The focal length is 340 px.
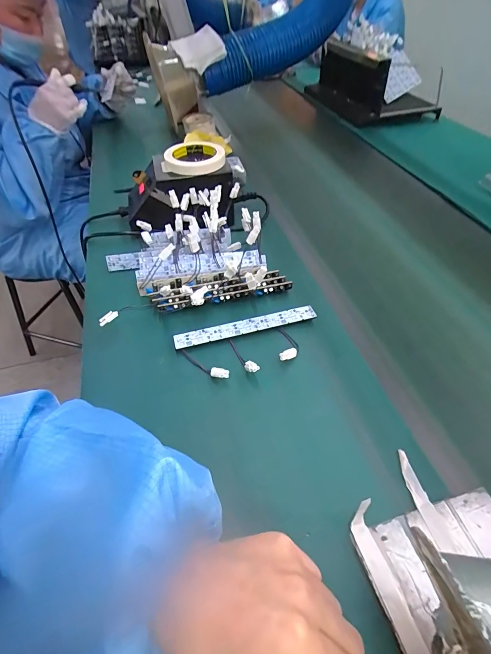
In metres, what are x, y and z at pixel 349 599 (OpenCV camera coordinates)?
(0.085, 0.223, 0.280)

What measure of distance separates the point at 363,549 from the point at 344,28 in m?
1.44

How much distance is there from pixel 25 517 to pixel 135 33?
5.698ft

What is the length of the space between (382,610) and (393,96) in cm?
130.2

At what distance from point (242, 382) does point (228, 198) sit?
343mm

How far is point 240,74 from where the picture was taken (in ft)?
2.95

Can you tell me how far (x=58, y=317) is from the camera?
4.934 ft

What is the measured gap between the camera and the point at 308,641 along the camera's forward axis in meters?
0.17

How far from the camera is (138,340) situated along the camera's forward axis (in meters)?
0.44

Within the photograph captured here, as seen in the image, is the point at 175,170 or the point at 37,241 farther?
the point at 37,241

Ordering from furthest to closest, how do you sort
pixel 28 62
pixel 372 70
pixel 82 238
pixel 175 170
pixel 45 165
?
pixel 372 70 > pixel 28 62 > pixel 45 165 > pixel 82 238 > pixel 175 170

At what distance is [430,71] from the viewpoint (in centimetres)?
103.1

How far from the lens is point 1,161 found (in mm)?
806

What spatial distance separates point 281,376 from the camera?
0.41 m

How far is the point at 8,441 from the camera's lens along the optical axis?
286mm

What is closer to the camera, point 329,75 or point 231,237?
point 231,237

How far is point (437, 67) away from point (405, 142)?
0.35 m

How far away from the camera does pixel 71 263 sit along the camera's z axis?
945 mm

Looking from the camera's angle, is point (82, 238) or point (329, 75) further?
point (329, 75)

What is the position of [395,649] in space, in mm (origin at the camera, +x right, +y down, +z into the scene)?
(112, 241, 257)

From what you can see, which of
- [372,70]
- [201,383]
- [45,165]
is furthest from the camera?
[372,70]

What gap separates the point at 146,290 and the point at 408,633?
45.4 cm

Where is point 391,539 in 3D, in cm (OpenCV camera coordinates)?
(12.8, 18.6, 30.1)
